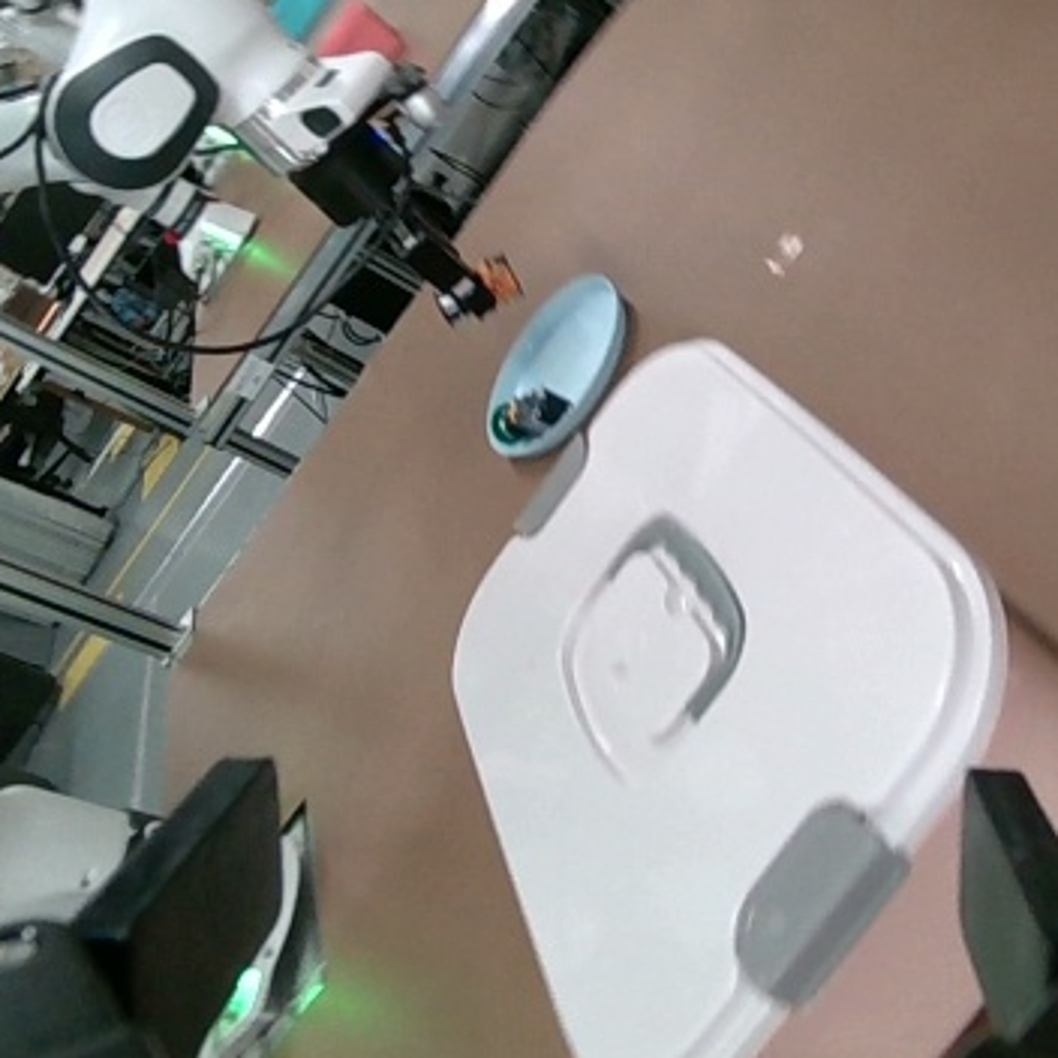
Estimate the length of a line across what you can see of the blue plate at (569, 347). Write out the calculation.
Real span ≈ 17.8 cm
Edge pixels: (503, 452), (613, 287)
Apparent span = √((613 - 503)² + (452 - 287)²) = 198 px
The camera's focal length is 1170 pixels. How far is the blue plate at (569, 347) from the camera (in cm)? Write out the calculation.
Depth = focal length · real span / apparent span = 1170 · 17.8 / 198 = 105.2 cm
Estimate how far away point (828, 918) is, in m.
0.37
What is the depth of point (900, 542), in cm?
42.6
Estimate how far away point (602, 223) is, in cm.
117.7
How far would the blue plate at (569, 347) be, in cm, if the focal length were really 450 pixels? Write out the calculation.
Depth = focal length · real span / apparent span = 450 · 17.8 / 198 = 40.5 cm
